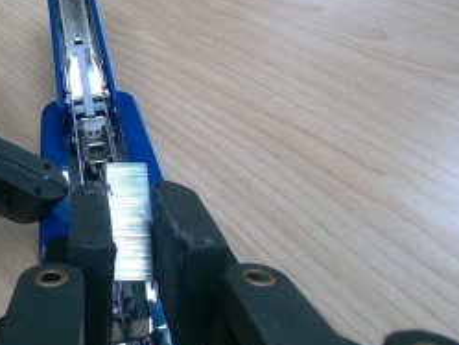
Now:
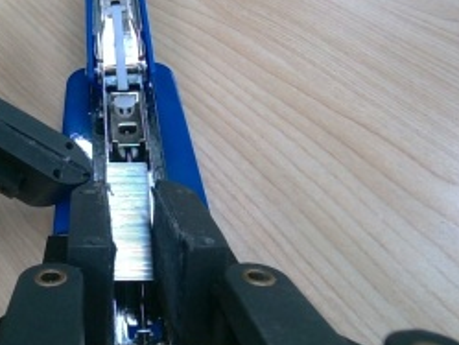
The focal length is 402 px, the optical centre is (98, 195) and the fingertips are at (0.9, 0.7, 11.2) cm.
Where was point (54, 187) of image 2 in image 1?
[37, 203]
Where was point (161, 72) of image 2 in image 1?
[123, 99]
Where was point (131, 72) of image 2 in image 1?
[97, 101]
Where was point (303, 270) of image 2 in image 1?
[262, 258]
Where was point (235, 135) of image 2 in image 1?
[193, 148]
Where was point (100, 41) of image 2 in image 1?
[67, 76]
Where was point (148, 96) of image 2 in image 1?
[113, 120]
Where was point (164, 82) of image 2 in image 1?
[127, 106]
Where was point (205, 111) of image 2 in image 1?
[166, 130]
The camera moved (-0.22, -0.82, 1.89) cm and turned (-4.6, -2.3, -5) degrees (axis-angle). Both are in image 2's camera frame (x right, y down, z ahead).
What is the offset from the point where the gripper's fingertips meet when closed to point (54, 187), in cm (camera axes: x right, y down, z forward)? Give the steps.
Same point in image 1: (37, 203)
Lens distortion: small
With the camera's turn undone = (37, 203) rotated by (4.6, 2.3, 5) degrees = (54, 166)
Shift in y = 166 - 187 = -21 px
Pixels from centre = 166 - 195 = -29 px
Depth = (focal length * move down - pixels from centre * move ahead) / shift = (402 * (-0.82) - (-29) * 1.89) / (-21) = (-329.64 - (-54.81)) / (-21) = -274.83 / (-21) = 13.1 cm
Right of the camera = (x - centre x) * depth / focal length = (54 - 98) * 13.1 / 402 = -1.4 cm
Down from the camera = (y - centre y) * depth / focal length = (187 - 195) * 13.1 / 402 = -0.3 cm
From the fingertips = (right, down, depth) - fingertips = (-1.4, -0.3, 13.1) - (0.9, 0.7, 11.2) = (-2.3, -1.0, 1.9) cm
Would the fingertips close on that exact spot? no
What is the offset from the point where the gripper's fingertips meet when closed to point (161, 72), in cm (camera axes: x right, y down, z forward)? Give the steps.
Same point in image 1: (123, 99)
Lens distortion: small
With the camera's turn undone = (123, 99) rotated by (4.6, 2.3, 5) degrees = (150, 67)
Shift in x = 150 - 161 = -11 px
Pixels from centre = 150 - 98 = 52 px
Depth = (focal length * move right - pixels from centre * move ahead) / shift = (402 * (-0.22) - 52 * 1.89) / (-11) = (-88.44 - 98.28) / (-11) = -186.72 / (-11) = 17.0 cm
Right of the camera = (x - centre x) * depth / focal length = (161 - 98) * 17.0 / 402 = 2.7 cm
Down from the camera = (y - centre y) * depth / focal length = (72 - 195) * 17.0 / 402 = -5.2 cm
From the fingertips = (right, down, depth) - fingertips = (2.7, -5.2, 17.0) - (0.9, 0.7, 11.2) = (1.8, -5.9, 5.8) cm
Would the fingertips close on that exact spot? no
